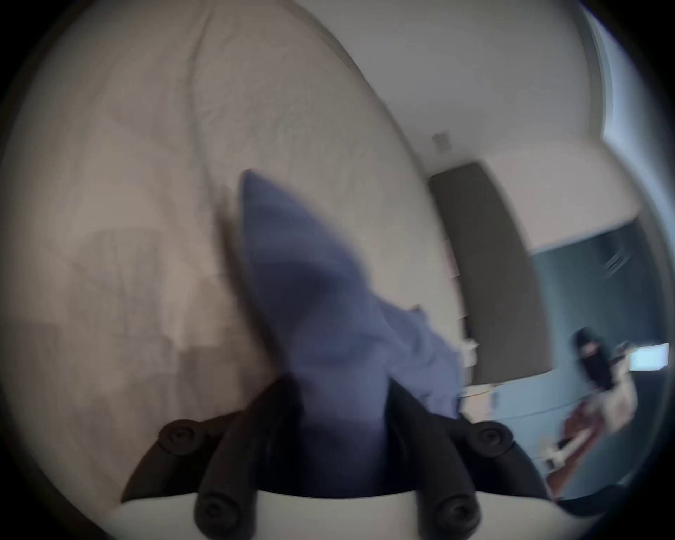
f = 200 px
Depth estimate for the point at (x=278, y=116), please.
approx. 5.5 inches
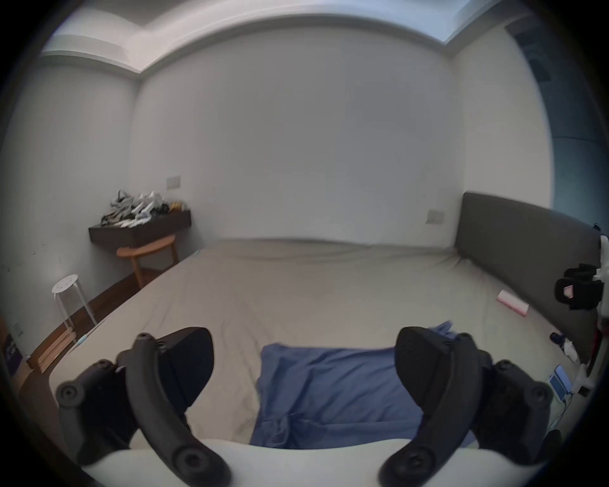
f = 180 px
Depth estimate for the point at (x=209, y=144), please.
approx. 45.1 inches
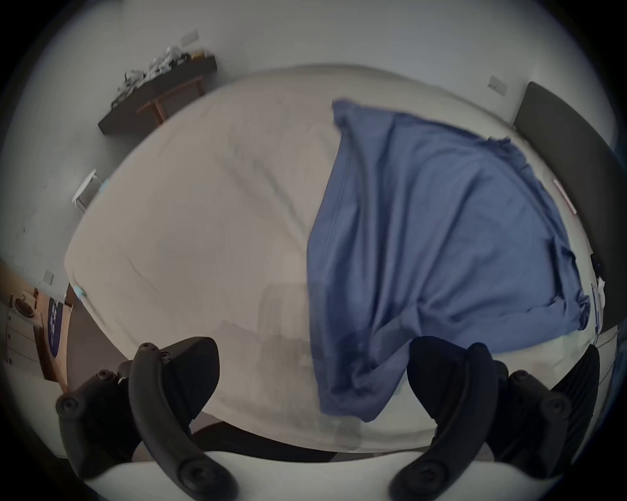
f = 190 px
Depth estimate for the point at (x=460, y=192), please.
approx. 7.7 inches
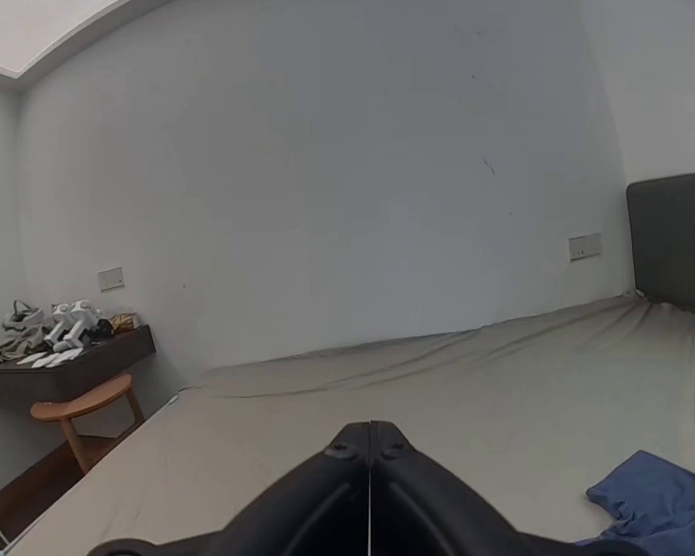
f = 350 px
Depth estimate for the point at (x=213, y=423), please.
approx. 38.3 inches
